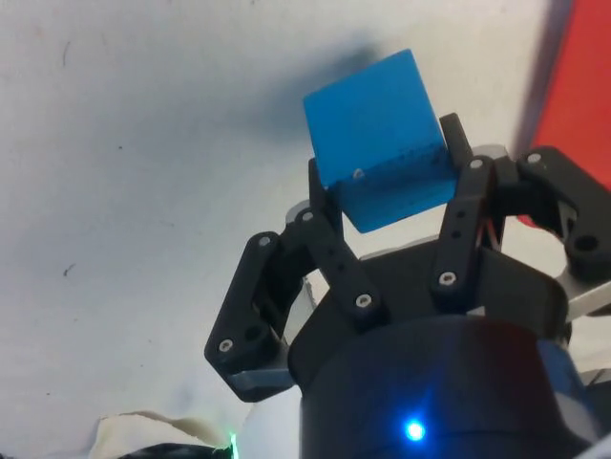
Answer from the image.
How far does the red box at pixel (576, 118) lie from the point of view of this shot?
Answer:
The camera is 0.330m from the red box at pixel (576, 118).
